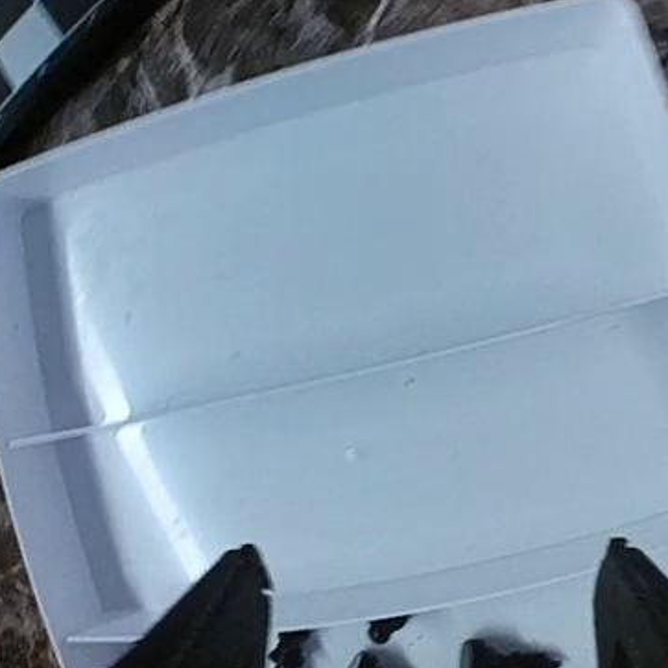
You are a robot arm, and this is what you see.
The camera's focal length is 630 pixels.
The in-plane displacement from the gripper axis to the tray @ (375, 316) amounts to 2.0 centimetres left and 2.6 centimetres down.
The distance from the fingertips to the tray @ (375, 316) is 13.6 centimetres.
